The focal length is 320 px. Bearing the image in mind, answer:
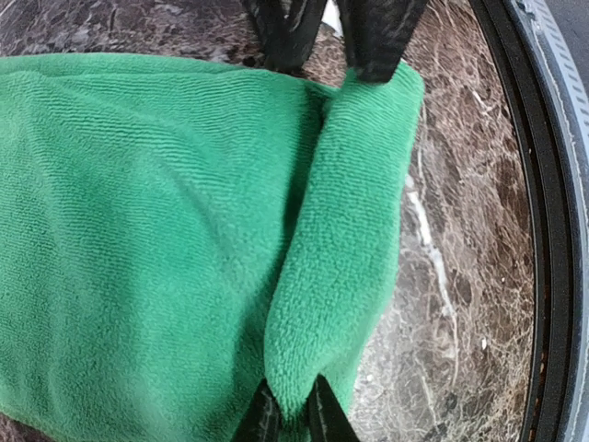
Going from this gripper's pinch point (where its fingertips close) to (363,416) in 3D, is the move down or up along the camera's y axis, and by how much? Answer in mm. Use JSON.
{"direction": "down", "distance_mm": 29}

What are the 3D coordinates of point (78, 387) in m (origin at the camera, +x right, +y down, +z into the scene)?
(-0.071, 0.056, 0.081)

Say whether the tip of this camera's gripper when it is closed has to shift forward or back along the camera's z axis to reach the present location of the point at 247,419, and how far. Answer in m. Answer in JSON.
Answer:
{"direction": "back", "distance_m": 0.027}

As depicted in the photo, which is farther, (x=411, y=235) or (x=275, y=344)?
(x=411, y=235)

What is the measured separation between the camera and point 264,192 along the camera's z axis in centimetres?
9.9

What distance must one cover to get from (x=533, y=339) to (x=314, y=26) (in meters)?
0.19

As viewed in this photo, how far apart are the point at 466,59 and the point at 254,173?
15.3cm

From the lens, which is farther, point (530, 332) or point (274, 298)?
point (530, 332)

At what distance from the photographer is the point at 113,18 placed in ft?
0.41

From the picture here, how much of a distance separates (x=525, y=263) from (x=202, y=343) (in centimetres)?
16.4

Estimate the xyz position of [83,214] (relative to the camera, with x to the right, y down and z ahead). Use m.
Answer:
(-0.069, -0.003, 0.092)

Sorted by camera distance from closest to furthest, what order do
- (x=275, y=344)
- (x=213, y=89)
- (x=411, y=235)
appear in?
(x=275, y=344) → (x=213, y=89) → (x=411, y=235)

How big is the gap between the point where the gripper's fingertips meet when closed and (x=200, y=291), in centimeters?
4.4

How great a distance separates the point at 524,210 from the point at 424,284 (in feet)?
0.27

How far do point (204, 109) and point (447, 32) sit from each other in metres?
0.16

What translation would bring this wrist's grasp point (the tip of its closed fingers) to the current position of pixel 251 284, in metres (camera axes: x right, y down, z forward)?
(-0.013, -0.035, 0.004)

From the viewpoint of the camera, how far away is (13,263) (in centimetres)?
8.8

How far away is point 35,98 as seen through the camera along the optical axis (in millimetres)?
94

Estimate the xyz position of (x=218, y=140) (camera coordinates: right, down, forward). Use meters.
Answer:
(-0.023, -0.027, 0.102)

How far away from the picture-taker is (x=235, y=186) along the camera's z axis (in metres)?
0.10

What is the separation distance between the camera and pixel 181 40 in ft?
0.42

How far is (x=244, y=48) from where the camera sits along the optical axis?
131 millimetres

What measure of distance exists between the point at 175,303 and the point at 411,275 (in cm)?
9.4

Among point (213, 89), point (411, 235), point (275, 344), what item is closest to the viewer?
point (275, 344)

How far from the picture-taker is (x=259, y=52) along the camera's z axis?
13.2cm

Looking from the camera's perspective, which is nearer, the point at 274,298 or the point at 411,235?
the point at 274,298

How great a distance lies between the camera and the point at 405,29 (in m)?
0.07
